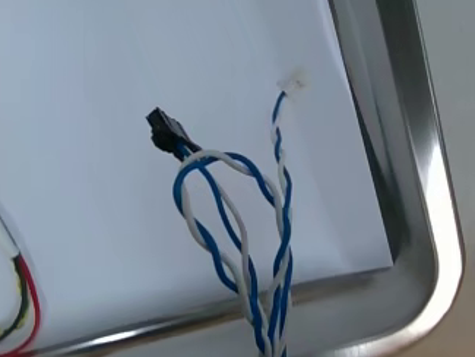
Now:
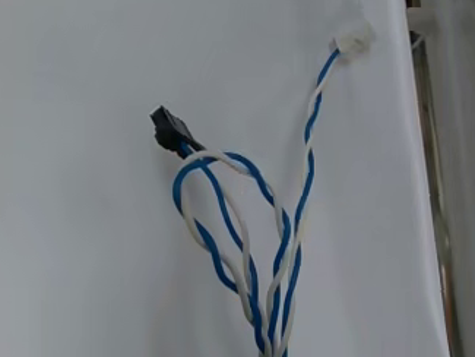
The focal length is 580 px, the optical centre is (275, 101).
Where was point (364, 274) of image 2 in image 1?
[277, 20]
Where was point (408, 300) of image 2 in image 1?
[312, 38]
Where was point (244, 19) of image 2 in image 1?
out of view
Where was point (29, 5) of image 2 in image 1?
out of view
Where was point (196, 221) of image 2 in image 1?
moved
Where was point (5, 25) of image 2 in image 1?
out of view
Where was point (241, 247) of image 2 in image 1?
moved
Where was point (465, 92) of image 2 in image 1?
out of view
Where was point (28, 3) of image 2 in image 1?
out of view
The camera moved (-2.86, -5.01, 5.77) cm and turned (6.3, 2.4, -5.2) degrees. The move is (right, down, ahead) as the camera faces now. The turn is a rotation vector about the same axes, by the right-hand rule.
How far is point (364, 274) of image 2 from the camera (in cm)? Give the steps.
Match in image 1: (277, 20)
Lens distortion: small
Corrected for the turn = (277, 20) rotated by (-6.3, -2.4, 5.2) degrees = (257, 84)
Shift in y = 84 − 274 = -190 px
Pixels from centre = 84 − 101 = -17 px
Depth = (focal length × move down − pixels from centre × move ahead) / shift = (580 × (-5.01) − (-17) × 5.77) / (-190) = (-2905.8 − (-98.09)) / (-190) = -2807.71 / (-190) = 14.8 cm
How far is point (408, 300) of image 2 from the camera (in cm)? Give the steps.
Match in image 1: (312, 38)
Lens distortion: small
Corrected for the turn = (312, 38) rotated by (-6.3, -2.4, 5.2) degrees = (290, 104)
Shift in y = 104 − 300 = -196 px
Pixels from centre = 104 − 101 = 3 px
Depth = (focal length × move down − pixels from centre × move ahead) / shift = (580 × (-5.01) − 3 × 5.77) / (-196) = (-2905.8 − 17.31) / (-196) = -2923.11 / (-196) = 14.9 cm
